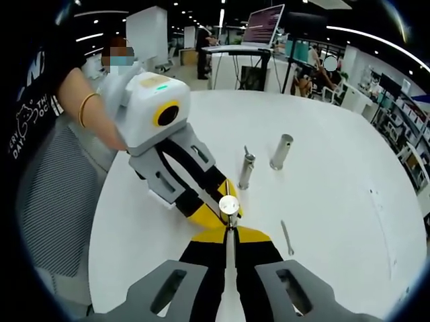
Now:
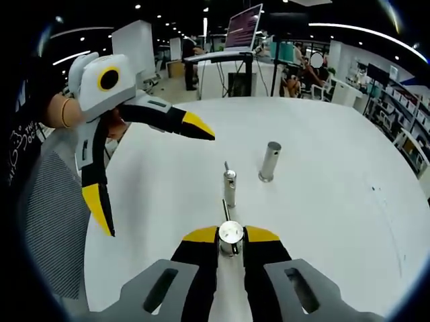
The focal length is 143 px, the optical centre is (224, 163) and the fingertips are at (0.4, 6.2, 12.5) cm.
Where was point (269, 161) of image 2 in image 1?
[281, 150]
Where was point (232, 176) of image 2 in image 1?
[252, 158]
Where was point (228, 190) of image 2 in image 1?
[245, 170]
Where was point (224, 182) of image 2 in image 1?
[243, 163]
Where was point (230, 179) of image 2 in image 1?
[249, 160]
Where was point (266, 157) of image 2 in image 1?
[279, 147]
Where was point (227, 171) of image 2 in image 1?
[247, 154]
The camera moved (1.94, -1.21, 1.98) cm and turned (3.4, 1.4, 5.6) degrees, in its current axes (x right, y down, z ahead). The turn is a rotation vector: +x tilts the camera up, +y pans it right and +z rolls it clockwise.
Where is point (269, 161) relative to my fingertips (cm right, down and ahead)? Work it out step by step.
Same point in image 1: (281, 150)
Lens distortion: small
Without the rotation = (281, 150) rotated by (-3.4, -1.4, -5.6) degrees = (276, 153)
Parallax in y = 153 - 161 = -8 px, too small to triangulate
Depth by eye: about 19.2 cm
Right of the camera: about 6.3 cm
Down from the camera: about -0.4 cm
Offset = (right, down, depth) - fingertips = (6.3, -0.4, 19.2) - (0.4, 6.2, 12.5) = (5.9, -6.6, 6.7) cm
Is that point where the fingertips would close? no
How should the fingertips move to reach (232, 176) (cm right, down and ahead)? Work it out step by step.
Same point in image 1: (252, 158)
Lens distortion: small
Without the rotation = (252, 158) rotated by (-3.4, -1.4, -5.6) degrees = (248, 164)
Parallax in x = 248 - 232 = 16 px
Pixels from centre = 248 - 224 = 24 px
Depth = (focal length * move right - pixels from centre * move ahead) / parallax = (143 * 1.94 - 24 * 1.98) / 16 = (277.42 - 47.52) / 16 = 229.9 / 16 = 14.4 cm
Right of the camera = (x - centre x) * depth / focal length = (232 - 224) * 14.4 / 143 = 0.8 cm
Down from the camera = (y - centre y) * depth / focal length = (176 - 163) * 14.4 / 143 = 1.3 cm
Offset = (right, down, depth) - fingertips = (0.8, 1.3, 14.4) - (0.4, 6.2, 12.5) = (0.4, -4.9, 1.9) cm
Is that point where the fingertips would close? no
